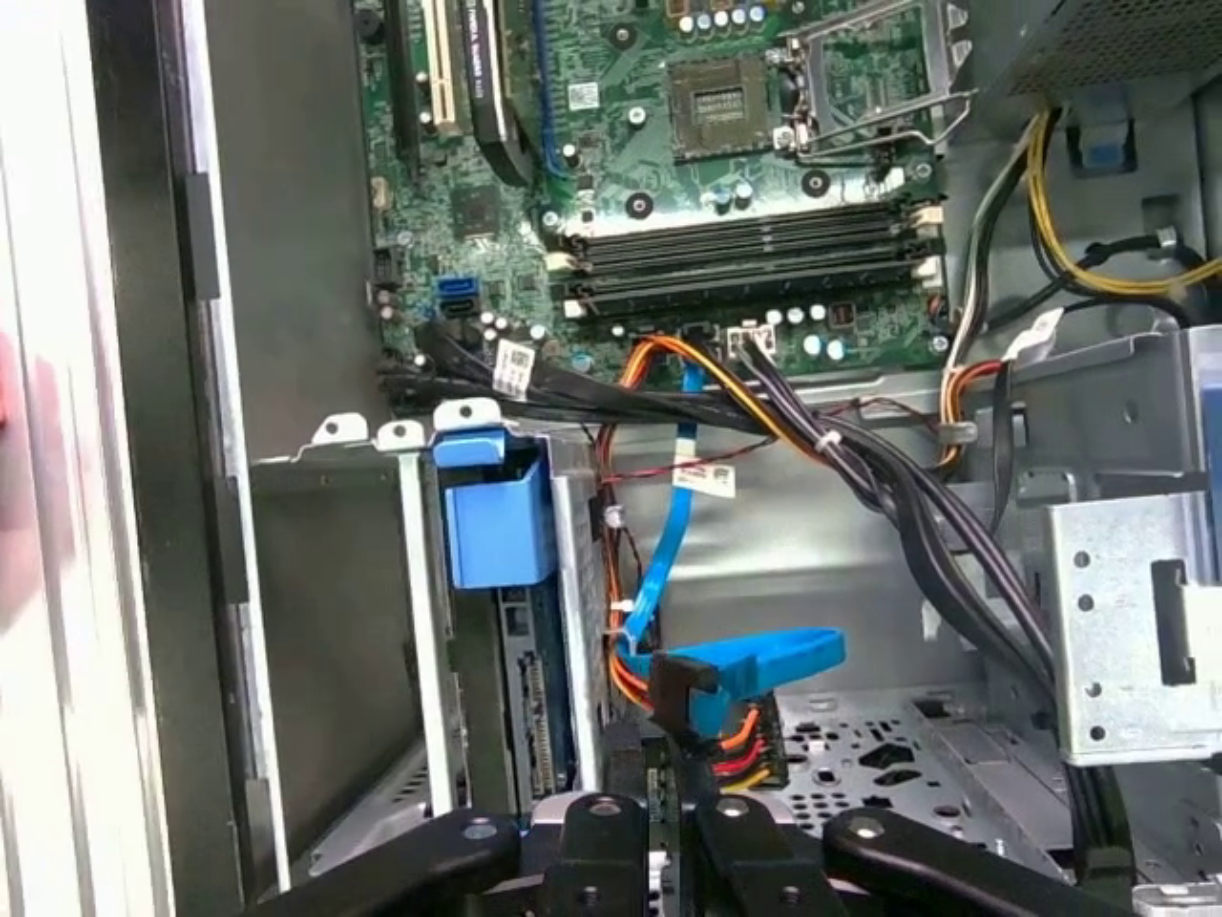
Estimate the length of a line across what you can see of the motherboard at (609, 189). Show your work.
True size ≈ 24.6 cm
Opposite edges: (371, 189), (940, 189)
Size in the image = 940 - 371 = 569 px
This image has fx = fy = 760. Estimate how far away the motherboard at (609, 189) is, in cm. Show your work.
Depth = focal length * true size / size in the image = 760 * 24.6 / 569 = 32.9 cm
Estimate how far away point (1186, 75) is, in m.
0.282
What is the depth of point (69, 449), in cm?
38.0
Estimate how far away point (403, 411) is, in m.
0.338
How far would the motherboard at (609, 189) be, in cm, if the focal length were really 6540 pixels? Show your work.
Depth = focal length * true size / size in the image = 6540 * 24.6 / 569 = 282.7 cm
